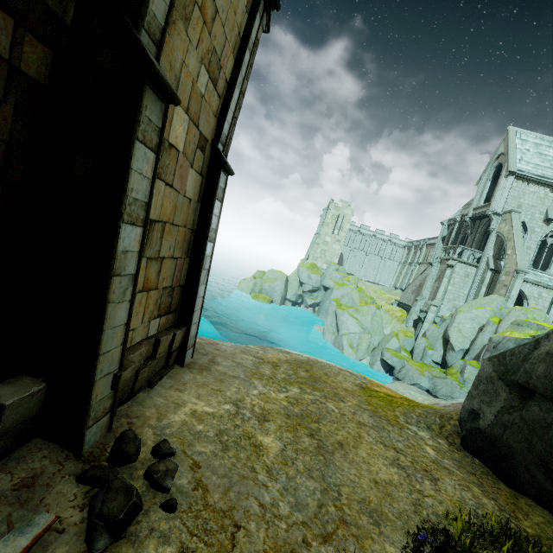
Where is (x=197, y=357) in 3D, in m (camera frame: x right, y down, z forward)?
(-2.50, 2.56, 8.76)

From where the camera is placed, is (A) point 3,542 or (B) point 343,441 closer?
(A) point 3,542

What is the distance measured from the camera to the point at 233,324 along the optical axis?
4478 centimetres

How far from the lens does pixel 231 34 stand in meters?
6.68

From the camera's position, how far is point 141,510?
3.73m

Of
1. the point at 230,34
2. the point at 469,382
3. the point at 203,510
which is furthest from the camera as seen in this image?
the point at 469,382

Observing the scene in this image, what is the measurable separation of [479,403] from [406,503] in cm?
447

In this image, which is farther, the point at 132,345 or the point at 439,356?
the point at 439,356

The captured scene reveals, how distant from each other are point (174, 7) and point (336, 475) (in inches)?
362

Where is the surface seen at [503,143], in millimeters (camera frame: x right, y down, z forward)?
(24417, -14278, 29766)

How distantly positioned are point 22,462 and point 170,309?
389 cm

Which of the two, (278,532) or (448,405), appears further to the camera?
(448,405)

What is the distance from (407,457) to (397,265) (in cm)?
6278

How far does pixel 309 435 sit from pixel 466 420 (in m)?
5.40

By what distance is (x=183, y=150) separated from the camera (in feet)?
19.7

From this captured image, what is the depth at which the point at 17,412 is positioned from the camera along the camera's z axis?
3604 millimetres

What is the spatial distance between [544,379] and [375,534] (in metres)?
5.34

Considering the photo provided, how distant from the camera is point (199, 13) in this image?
5.25 m

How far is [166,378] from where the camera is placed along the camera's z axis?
7086 millimetres

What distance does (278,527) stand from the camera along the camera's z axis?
4.27m

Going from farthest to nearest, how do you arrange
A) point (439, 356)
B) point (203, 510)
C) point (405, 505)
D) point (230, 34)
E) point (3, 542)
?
point (439, 356) → point (230, 34) → point (405, 505) → point (203, 510) → point (3, 542)

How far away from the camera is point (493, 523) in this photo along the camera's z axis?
5477 millimetres

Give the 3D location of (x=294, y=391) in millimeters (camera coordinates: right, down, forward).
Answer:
(552, 3595, 8617)
